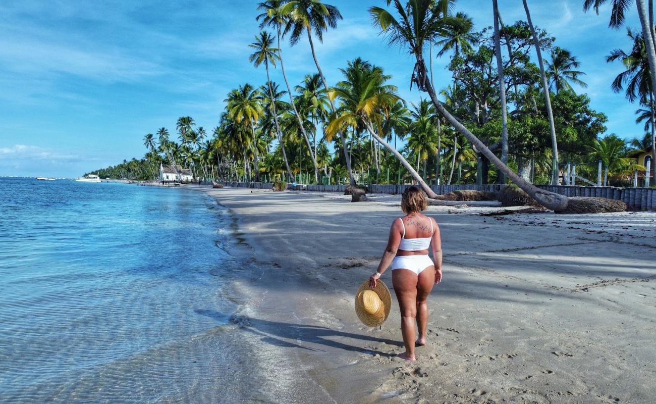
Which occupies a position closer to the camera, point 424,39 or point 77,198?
point 424,39

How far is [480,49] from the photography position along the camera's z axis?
27234 millimetres

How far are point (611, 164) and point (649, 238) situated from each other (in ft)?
110

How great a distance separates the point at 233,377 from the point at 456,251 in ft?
17.4

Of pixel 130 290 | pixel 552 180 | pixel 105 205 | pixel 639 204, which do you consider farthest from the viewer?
pixel 105 205

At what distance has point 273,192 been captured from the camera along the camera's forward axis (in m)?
45.0

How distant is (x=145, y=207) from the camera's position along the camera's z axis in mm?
25750

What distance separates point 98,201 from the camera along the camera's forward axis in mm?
32531

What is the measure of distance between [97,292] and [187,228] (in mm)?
8298

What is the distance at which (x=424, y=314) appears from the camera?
3.41 m

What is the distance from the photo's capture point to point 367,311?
134 inches

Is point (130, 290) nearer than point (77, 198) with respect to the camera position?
Yes

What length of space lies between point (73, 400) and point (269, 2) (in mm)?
46019

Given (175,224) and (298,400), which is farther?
(175,224)

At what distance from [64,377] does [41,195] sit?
48560 mm

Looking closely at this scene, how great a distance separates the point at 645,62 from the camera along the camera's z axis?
91.1ft

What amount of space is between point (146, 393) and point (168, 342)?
38.1 inches

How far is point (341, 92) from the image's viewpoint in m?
22.3

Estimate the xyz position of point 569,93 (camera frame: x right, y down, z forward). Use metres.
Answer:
(14.83, -6.63, 25.11)

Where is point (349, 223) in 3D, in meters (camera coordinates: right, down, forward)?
(0.66, 0.64, 12.29)

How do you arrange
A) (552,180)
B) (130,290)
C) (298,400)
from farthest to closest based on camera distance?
(552,180) → (130,290) → (298,400)

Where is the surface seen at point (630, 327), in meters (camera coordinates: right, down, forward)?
(2.67, 1.11, 3.62)

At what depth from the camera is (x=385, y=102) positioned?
836 inches
